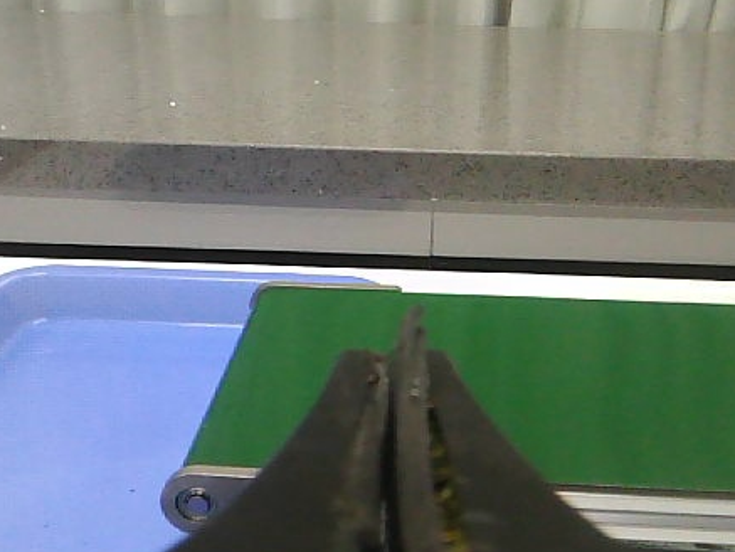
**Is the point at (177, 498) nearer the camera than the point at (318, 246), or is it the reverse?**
the point at (177, 498)

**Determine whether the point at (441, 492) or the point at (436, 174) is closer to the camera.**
the point at (441, 492)

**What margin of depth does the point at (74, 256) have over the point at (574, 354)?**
approx. 10.1 in

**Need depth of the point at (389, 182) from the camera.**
approx. 23.8 in

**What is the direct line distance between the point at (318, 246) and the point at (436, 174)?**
approx. 4.3 in

